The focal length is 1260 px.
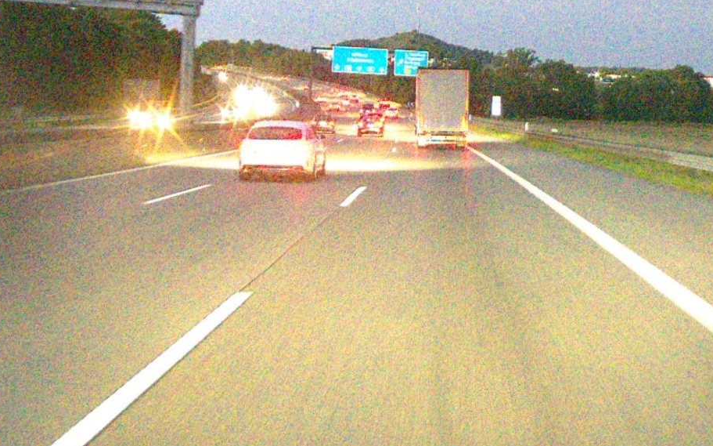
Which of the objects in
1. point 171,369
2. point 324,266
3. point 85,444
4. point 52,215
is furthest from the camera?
point 52,215

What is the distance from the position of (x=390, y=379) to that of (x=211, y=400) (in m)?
1.09

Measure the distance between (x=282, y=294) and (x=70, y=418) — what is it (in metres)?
4.60

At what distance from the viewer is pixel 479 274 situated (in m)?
12.5

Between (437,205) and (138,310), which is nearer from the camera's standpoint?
(138,310)

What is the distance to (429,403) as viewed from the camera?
700 cm

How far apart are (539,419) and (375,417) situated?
2.78 ft

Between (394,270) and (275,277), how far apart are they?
4.00 feet

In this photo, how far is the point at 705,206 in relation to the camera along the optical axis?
22634 mm

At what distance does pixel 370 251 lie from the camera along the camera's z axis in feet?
48.4

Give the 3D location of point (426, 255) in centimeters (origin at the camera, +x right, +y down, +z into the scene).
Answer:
(79, 35, 1432)

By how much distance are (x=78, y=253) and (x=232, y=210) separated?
22.0ft

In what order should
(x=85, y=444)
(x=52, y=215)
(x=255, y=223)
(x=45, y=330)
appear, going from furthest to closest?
(x=52, y=215), (x=255, y=223), (x=45, y=330), (x=85, y=444)

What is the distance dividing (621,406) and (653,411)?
0.18 m

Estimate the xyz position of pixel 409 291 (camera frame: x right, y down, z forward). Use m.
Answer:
(0.47, 0.58, 11.30)

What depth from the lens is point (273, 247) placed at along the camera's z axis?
1518cm

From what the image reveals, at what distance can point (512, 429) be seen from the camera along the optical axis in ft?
20.8

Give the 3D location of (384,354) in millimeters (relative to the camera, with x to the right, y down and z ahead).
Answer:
(187, 812, 8350)

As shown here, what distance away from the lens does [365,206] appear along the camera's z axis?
2218cm

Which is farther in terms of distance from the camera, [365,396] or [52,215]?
[52,215]

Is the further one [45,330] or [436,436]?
[45,330]

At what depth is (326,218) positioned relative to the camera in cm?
1931

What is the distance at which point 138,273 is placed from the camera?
41.6 feet
